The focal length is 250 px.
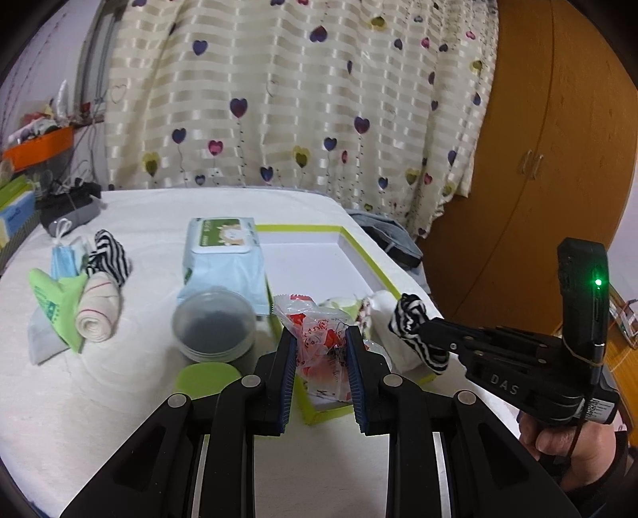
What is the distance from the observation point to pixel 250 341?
17.6 cm

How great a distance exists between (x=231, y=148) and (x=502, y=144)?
997 millimetres

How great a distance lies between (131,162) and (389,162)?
876 millimetres

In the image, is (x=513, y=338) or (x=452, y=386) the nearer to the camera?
(x=513, y=338)

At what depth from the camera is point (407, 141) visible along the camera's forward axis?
0.814 metres

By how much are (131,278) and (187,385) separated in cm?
21.8

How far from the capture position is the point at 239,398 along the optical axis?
6.9cm

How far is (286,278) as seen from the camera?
1.063ft

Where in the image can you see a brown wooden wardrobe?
[558, 159]

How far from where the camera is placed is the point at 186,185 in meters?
0.631

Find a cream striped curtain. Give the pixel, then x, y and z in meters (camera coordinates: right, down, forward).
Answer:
(303, 100), at (-0.046, -0.522, 0.624)

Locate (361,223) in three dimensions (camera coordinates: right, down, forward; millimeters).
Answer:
(137, -150, 780)

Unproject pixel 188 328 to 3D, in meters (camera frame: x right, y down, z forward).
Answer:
(-0.100, 0.045, 0.167)

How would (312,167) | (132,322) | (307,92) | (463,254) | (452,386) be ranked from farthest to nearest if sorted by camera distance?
1. (463,254)
2. (312,167)
3. (307,92)
4. (452,386)
5. (132,322)

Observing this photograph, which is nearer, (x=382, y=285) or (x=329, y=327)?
(x=329, y=327)

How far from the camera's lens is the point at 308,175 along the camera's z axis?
2.611 ft

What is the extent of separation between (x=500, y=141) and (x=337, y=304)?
3.203ft

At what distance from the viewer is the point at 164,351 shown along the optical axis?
198 millimetres

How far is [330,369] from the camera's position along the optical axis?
0.376 ft
